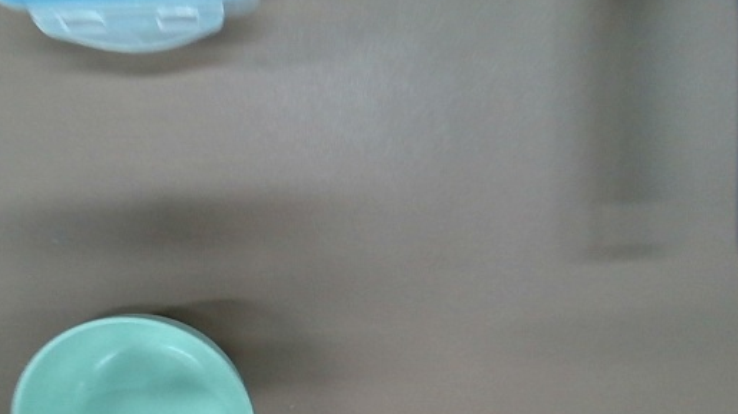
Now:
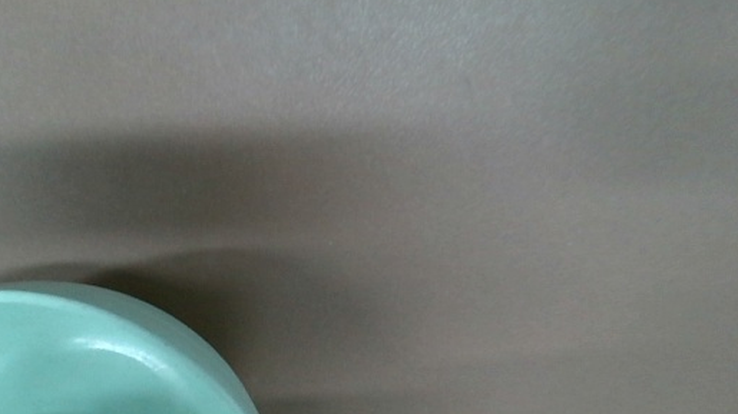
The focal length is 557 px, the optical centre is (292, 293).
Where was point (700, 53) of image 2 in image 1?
[465, 209]
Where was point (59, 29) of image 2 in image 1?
[152, 187]
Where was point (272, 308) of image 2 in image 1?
[254, 329]
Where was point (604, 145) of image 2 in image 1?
[423, 250]
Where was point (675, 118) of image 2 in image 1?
[457, 238]
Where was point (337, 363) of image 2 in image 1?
[288, 360]
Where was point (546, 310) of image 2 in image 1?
[399, 334]
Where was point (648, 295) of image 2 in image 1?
[452, 327]
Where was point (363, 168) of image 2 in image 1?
[302, 258]
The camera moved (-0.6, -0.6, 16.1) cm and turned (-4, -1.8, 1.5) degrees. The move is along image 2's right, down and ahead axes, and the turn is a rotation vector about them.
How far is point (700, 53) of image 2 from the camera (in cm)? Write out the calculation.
Same point in image 1: (465, 209)
Lens distortion: small
With the camera's turn undone = (465, 209) rotated by (4, 1.8, -1.5) degrees = (484, 163)
Parallax in x = 484 - 700 = -216 px
Pixels from centre = 484 - 292 = 192 px
Depth = (focal length * move right - pixels from centre * move ahead) / parallax = (557 * (-0.6) - 192 * 16.1) / (-216) = (-334.2 - 3091.2) / (-216) = -3425.4 / (-216) = 15.9 cm
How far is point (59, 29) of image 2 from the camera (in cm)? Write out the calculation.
Same point in image 1: (152, 187)
Lens distortion: small
With the camera's turn undone = (152, 187) rotated by (4, 1.8, -1.5) degrees = (165, 151)
Parallax in y = 151 - 29 = 122 px
Pixels from centre = 151 - 293 = -142 px
Depth = (focal length * move down - pixels from centre * move ahead) / parallax = (557 * (-0.6) - (-142) * 16.1) / 122 = (-334.2 - (-2286.2)) / 122 = 1952 / 122 = 16.0 cm
